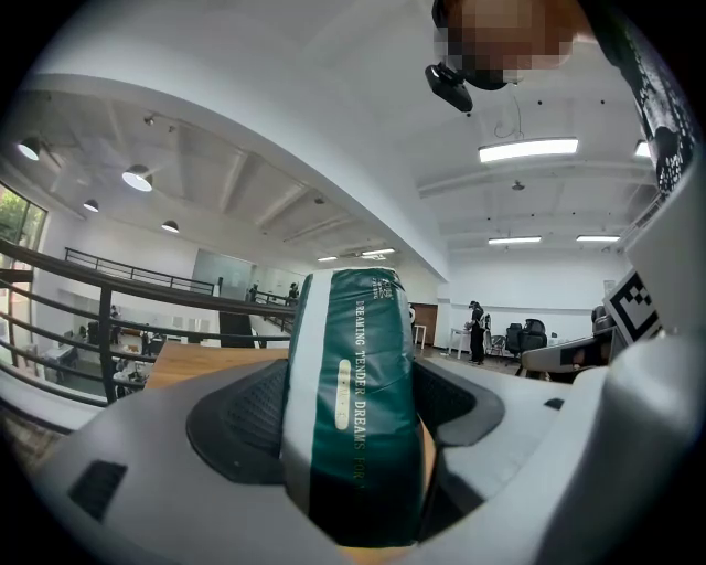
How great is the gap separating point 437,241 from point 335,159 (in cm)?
329.6

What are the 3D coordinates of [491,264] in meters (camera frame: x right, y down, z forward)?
(4.032, -0.436, 3.959)

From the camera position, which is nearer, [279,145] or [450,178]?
[279,145]

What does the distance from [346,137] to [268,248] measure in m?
5.346

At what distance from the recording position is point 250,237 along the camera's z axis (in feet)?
17.920

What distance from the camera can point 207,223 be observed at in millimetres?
4389

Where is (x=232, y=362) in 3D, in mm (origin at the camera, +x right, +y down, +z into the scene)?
(-507, 354, 575)

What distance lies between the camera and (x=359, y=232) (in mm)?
5319

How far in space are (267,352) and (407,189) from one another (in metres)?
3.052

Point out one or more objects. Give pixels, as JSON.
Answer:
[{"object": "packet", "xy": [351, 353]}]

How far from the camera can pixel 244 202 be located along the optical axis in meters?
4.461

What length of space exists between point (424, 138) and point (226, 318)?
19.713 feet

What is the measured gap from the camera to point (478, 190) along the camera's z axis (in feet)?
8.385

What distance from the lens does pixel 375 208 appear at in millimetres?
1893

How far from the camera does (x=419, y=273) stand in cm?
544.7

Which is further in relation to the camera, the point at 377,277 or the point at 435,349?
the point at 435,349

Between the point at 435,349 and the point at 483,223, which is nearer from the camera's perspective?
the point at 483,223

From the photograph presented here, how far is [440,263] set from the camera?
393.2 centimetres
